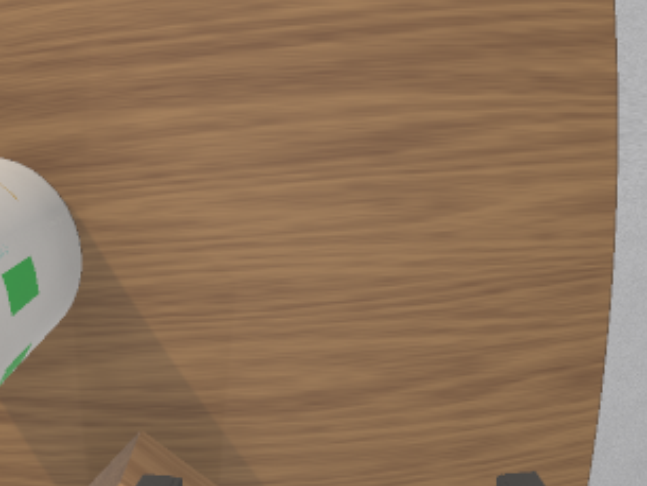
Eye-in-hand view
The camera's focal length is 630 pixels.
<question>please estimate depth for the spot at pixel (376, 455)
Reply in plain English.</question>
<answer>Close to 0.227 m.</answer>
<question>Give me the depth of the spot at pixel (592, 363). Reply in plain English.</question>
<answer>Somewhere near 0.224 m.</answer>
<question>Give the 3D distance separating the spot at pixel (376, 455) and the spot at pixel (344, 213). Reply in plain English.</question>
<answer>Straight line: 0.094 m.</answer>
